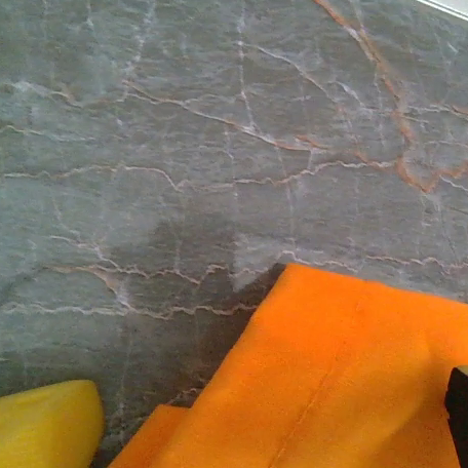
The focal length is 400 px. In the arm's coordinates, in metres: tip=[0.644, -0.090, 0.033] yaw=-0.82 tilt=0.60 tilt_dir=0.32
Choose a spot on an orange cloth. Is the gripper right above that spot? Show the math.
Orange cloth: pixel (325, 394)
Going straight down, the gripper lands at: (270, 388)
Error right in the picture ≈ 0.010 m
Error up in the picture ≈ 0.000 m
Picture right, in the arm's axes = (cos(yaw), sin(yaw)) = (cos(-0.82), sin(-0.82)) = (0.682, -0.731)
Picture up, in the arm's axes = (-sin(yaw), cos(yaw)) = (0.731, 0.682)
Move = error right · picture right + error up · picture up = 0.010 · (0.682, -0.731) + 0.000 · (0.731, 0.682) = (0.007, -0.007) m
Goal = tip + move = (0.644, -0.090) + (0.007, -0.007) = (0.651, -0.097) m
Length of the move = √(0.007² + (-0.007)²) = 0.010 m
Lined up (within 0.02 m)? 0.010 < 0.02, so yes
